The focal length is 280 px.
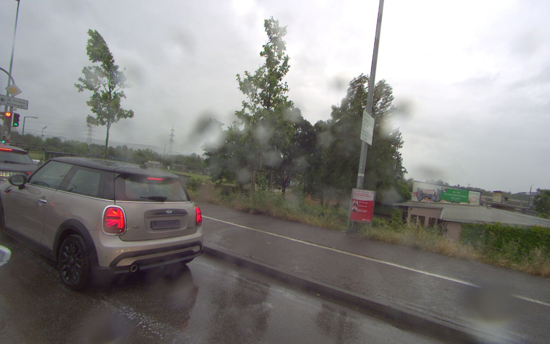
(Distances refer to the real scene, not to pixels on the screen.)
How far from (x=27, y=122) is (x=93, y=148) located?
3.96 m

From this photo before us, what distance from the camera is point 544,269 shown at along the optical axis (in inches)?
239

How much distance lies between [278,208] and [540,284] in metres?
6.39

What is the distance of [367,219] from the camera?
798cm

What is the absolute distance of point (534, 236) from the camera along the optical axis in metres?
14.6

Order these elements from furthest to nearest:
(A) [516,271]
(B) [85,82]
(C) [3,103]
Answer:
(C) [3,103]
(B) [85,82]
(A) [516,271]

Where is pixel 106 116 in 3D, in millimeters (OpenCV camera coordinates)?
(-10262, -3685, 17040)

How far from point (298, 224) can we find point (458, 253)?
413cm

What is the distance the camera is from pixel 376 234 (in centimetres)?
758

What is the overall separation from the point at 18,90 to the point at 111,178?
21975 mm

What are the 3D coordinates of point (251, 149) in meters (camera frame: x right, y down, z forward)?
(-3.58, -4.25, 41.65)

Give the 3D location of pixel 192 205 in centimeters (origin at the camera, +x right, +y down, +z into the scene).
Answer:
(-123, 36, 417)

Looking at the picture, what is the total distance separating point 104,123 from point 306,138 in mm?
26666

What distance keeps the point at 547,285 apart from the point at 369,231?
362 cm

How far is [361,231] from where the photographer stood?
780cm

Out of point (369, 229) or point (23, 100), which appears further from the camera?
point (23, 100)

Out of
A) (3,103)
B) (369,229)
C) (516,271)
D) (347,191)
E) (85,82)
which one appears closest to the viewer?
(516,271)

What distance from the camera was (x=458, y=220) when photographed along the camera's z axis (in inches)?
646

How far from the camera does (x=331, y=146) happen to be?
106ft

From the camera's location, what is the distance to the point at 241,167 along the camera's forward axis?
47067mm

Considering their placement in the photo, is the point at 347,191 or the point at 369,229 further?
the point at 347,191

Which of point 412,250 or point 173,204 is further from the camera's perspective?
point 412,250

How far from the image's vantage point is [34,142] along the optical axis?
19.2 meters
